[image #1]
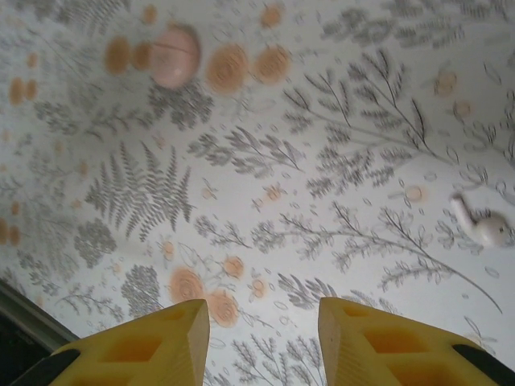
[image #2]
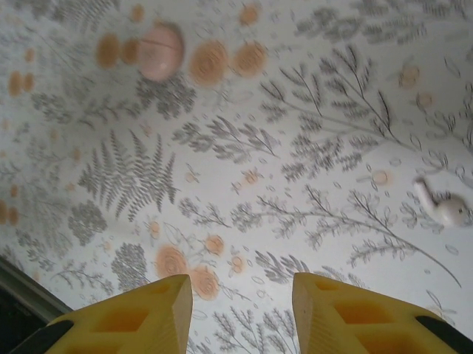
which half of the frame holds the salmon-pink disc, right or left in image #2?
left
